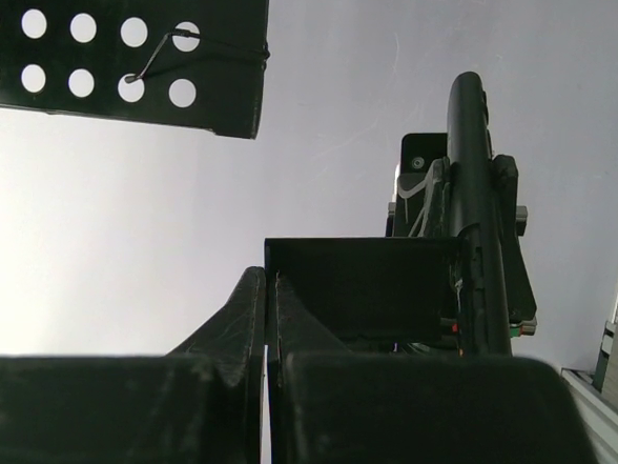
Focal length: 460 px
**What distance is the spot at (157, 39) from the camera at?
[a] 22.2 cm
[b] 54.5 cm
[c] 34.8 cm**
c

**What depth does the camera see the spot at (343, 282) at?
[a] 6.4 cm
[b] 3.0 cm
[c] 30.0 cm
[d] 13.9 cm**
d

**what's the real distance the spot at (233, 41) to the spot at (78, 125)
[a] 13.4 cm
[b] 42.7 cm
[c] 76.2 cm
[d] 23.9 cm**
b

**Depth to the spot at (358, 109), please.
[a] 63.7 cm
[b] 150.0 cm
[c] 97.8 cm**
a

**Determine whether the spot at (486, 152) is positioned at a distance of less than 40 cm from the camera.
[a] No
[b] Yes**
b

